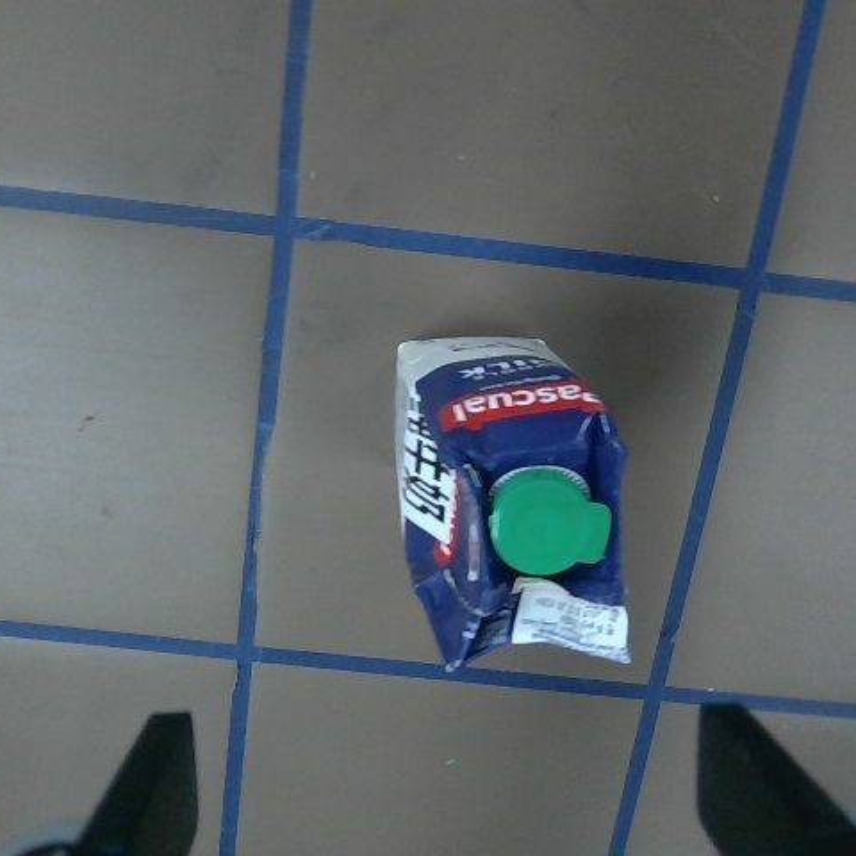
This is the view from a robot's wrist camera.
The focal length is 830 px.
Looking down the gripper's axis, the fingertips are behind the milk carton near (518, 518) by 4 in.
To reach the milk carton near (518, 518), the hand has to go right.
